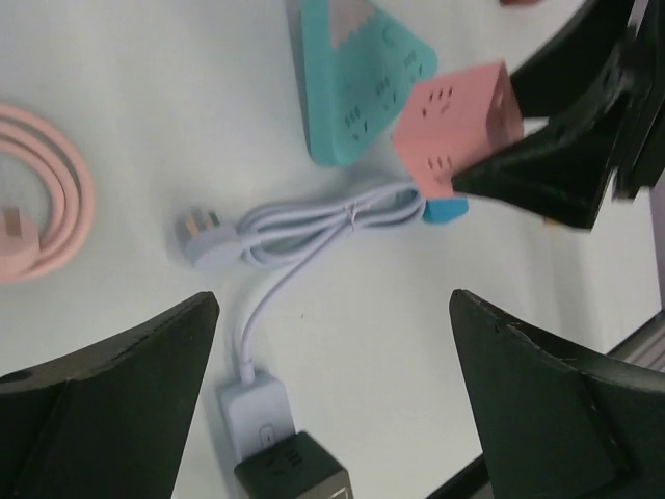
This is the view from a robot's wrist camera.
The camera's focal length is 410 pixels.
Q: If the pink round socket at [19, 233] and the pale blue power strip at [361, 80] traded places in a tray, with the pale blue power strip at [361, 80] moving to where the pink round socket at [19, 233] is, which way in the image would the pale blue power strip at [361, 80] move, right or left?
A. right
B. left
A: B
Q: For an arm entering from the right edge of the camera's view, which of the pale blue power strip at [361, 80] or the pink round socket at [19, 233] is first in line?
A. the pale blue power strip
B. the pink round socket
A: A
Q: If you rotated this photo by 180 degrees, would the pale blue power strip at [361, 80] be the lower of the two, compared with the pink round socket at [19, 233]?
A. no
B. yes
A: B
